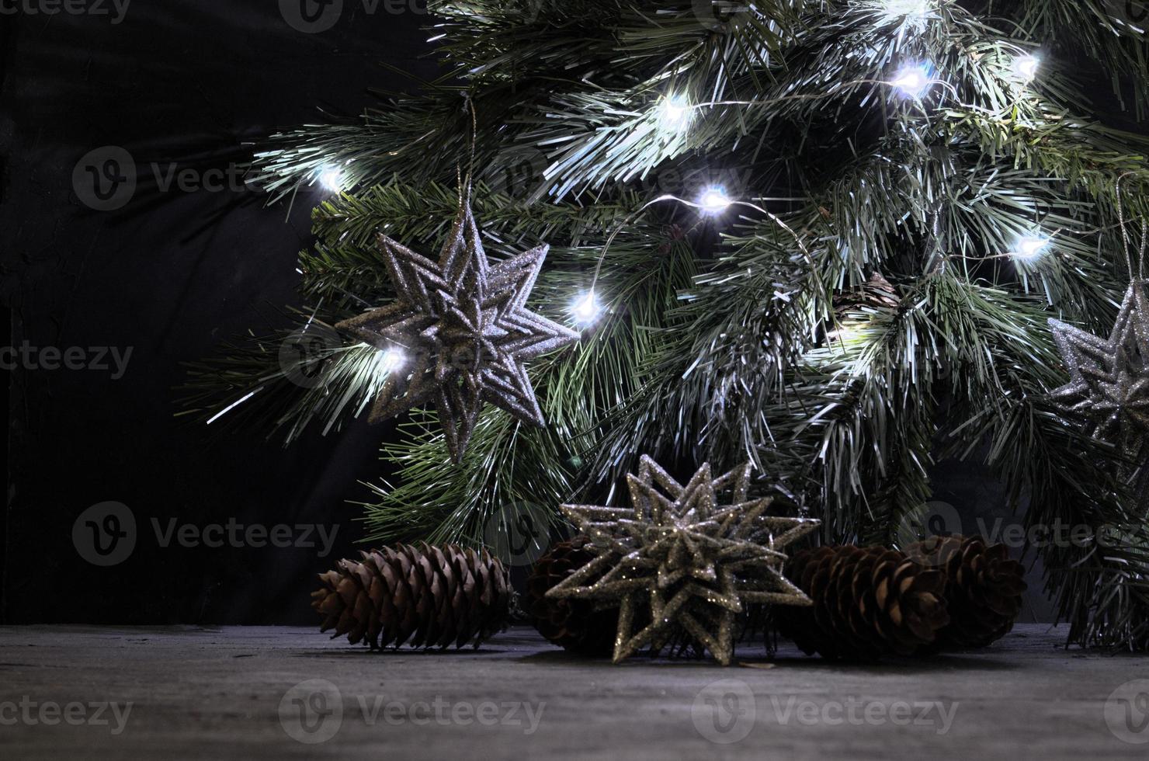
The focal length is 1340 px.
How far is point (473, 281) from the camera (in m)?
0.615
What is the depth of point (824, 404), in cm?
63.7
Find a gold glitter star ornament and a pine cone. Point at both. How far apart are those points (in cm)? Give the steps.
Gold glitter star ornament: pixel (459, 331), depth: about 60.9 cm
Pine cone: pixel (415, 597), depth: about 61.6 cm
Difference in the image plane: about 12.3 cm
Depth difference = 61.6 - 60.9 = 0.7 cm
Distance = sqrt(difference in the image plane^2 + depth difference^2) = sqrt(12.3^2 + 0.7^2) = 12.3 cm
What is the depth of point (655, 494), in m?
0.554
